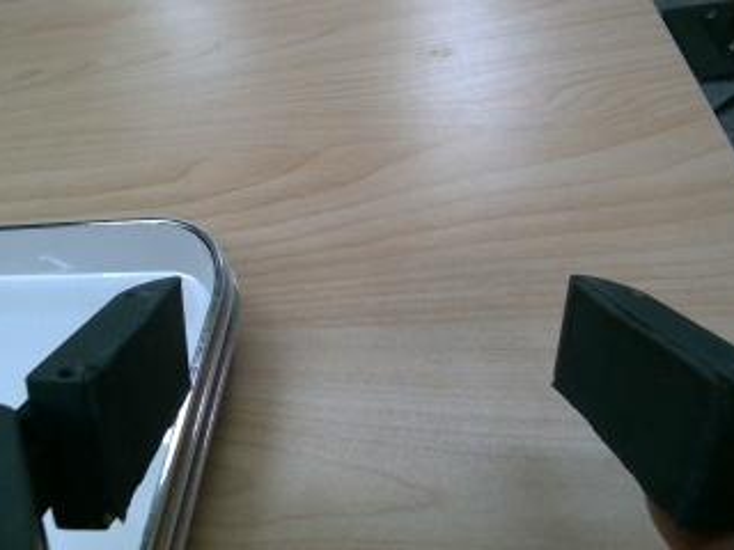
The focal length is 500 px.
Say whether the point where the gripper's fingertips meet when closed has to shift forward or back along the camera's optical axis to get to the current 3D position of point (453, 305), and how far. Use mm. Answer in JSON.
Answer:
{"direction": "forward", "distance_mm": 43}

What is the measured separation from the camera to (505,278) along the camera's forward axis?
0.16m

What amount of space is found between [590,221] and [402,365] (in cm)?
7.9

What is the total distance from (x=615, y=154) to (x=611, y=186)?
16mm

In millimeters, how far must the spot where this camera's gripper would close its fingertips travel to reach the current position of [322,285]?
56

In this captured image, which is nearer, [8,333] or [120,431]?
[120,431]

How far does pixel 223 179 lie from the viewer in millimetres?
205

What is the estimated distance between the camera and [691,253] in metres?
0.16

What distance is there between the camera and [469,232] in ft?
0.56

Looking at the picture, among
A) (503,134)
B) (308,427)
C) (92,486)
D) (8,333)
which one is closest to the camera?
(92,486)

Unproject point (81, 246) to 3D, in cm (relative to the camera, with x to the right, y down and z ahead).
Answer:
(-9.9, -1.0, 16.5)

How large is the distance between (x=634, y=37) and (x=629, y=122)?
56 mm

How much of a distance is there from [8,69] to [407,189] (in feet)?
0.92

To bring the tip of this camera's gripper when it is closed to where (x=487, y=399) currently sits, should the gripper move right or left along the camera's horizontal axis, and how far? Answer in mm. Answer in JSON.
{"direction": "right", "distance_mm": 32}

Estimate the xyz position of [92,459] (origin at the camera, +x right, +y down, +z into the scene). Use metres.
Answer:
(-0.036, 0.024, 0.063)

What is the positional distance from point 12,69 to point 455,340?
1.062 ft

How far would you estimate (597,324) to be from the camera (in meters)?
0.09

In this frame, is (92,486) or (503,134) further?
(503,134)

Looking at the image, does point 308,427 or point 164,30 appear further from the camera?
point 164,30

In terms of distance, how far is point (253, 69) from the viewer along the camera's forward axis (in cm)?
25.2

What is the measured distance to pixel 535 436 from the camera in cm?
13.0

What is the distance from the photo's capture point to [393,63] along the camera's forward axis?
0.776 feet

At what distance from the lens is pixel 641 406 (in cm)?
7.6

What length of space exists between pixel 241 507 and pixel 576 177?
0.15m

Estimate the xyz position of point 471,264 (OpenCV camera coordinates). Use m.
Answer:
(0.033, -0.003, 0.164)

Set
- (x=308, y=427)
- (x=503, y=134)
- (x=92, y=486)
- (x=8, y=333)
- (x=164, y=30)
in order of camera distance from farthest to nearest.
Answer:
(x=164, y=30) → (x=503, y=134) → (x=8, y=333) → (x=308, y=427) → (x=92, y=486)

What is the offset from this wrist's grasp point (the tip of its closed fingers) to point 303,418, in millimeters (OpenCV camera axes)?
(-19, 34, 28)
